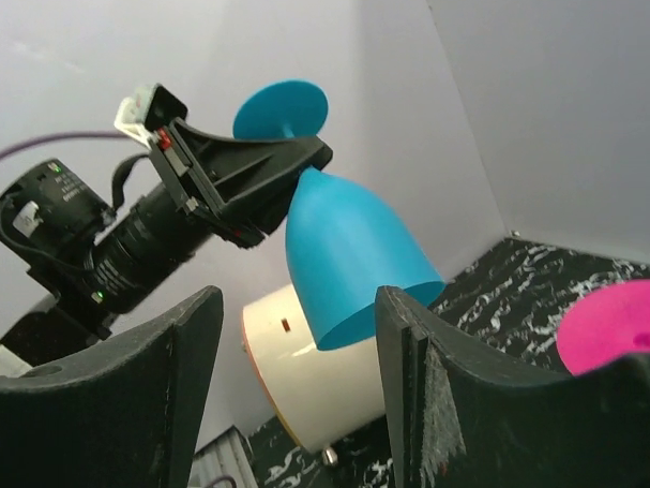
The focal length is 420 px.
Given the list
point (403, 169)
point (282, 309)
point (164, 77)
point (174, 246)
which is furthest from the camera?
point (403, 169)

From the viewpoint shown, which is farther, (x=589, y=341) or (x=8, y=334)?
(x=8, y=334)

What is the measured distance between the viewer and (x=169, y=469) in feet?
0.304

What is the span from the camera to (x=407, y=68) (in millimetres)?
812

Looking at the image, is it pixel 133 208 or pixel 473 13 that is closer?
pixel 133 208

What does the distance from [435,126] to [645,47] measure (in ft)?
1.182

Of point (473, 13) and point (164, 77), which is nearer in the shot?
point (164, 77)

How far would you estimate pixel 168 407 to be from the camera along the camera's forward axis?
0.092 meters

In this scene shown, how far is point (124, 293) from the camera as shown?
31.7cm

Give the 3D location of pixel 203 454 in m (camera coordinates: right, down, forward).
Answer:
(-0.229, 0.396, 0.786)

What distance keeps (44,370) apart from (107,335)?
0.302 m

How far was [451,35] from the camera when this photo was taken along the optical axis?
0.809 m

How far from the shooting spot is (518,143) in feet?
2.696

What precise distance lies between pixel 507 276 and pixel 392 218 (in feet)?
2.221

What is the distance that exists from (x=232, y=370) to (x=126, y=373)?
756mm

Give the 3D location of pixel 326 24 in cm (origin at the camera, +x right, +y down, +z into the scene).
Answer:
(0.2, -38.4, 73.4)

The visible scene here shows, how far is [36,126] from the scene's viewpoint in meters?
0.596

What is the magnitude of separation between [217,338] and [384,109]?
74.3cm

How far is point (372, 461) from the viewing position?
2.000ft

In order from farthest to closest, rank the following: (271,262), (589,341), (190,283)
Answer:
(271,262) > (190,283) > (589,341)

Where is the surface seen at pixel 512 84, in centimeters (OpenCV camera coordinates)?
(33.9, -28.9, 76.2)

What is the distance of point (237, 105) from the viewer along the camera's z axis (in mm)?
701

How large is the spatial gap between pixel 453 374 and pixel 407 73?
32.79 inches
